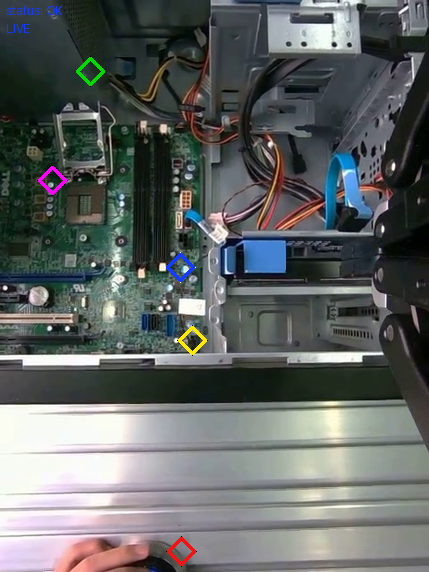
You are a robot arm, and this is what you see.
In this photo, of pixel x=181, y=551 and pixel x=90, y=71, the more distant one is pixel x=181, y=551.
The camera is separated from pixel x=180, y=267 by 36 cm.
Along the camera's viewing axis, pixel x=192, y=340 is 35 cm out.
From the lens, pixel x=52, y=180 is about 37 cm away.
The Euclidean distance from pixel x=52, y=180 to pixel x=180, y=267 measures 16 cm.
